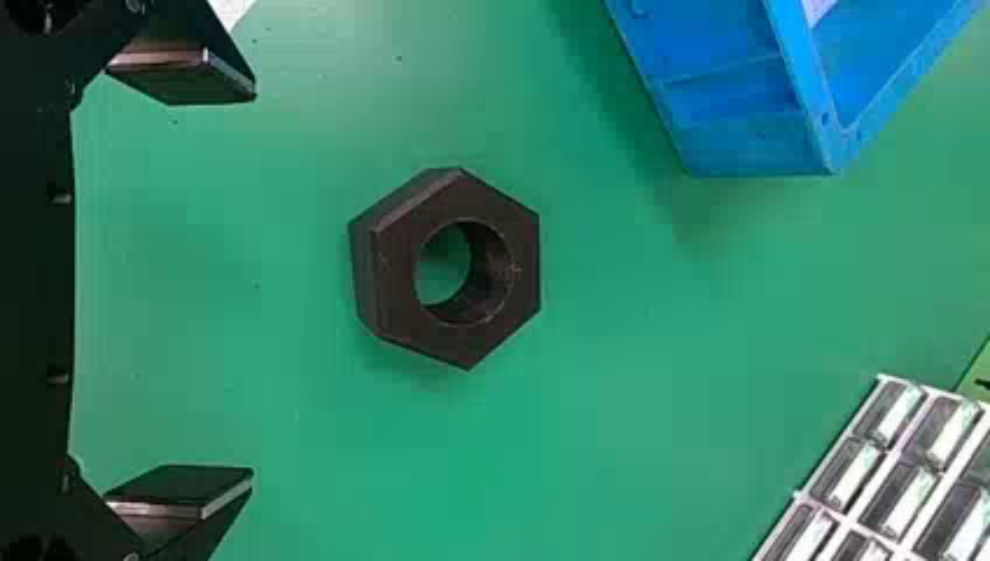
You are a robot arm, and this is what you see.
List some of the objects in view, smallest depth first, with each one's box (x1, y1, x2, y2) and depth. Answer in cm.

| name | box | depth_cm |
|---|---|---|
| black hexagonal nut | [350, 168, 542, 369] | 25.6 |
| blue plastic bin | [607, 0, 985, 175] | 27.6 |
| white plastic grid tray | [754, 374, 990, 561] | 44.8 |

